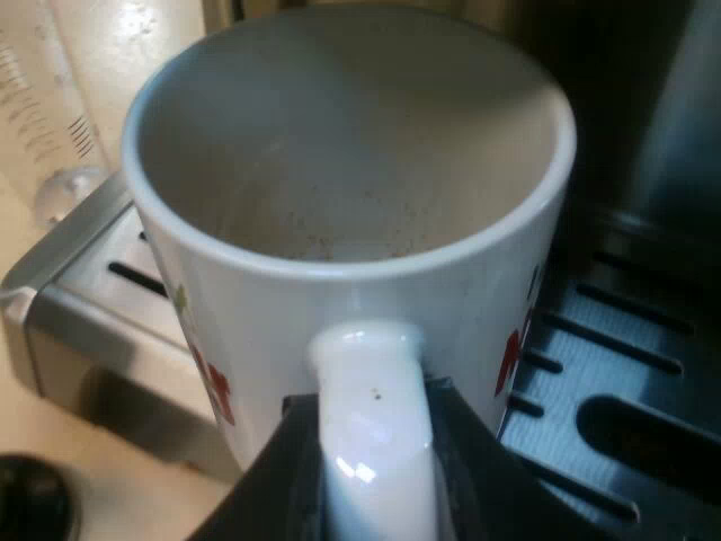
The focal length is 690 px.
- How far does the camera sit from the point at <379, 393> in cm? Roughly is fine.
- about 10 centimetres
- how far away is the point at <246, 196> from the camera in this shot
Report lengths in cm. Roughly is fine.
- about 17 centimetres
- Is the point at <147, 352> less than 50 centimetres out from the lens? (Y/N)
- Y
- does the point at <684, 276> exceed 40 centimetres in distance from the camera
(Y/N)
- N
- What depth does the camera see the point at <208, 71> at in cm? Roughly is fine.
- about 15 centimetres
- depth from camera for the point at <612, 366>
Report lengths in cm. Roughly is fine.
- about 21 centimetres
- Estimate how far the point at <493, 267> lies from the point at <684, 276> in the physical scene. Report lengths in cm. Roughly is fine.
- about 14 centimetres
